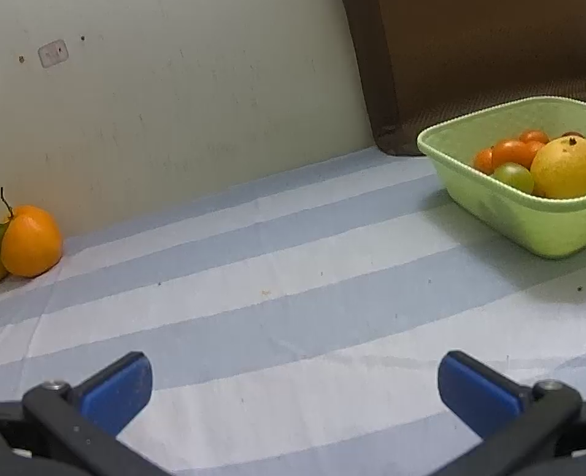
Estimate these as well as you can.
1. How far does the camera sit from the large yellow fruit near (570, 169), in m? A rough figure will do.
Looks like 0.27 m.
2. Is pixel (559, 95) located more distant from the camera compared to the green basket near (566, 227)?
yes
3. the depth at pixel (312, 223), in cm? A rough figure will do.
About 40 cm.
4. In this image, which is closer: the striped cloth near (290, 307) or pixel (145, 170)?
The striped cloth near (290, 307) is closer.
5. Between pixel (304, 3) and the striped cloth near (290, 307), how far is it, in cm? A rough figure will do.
approx 34 cm
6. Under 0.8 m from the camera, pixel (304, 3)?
yes
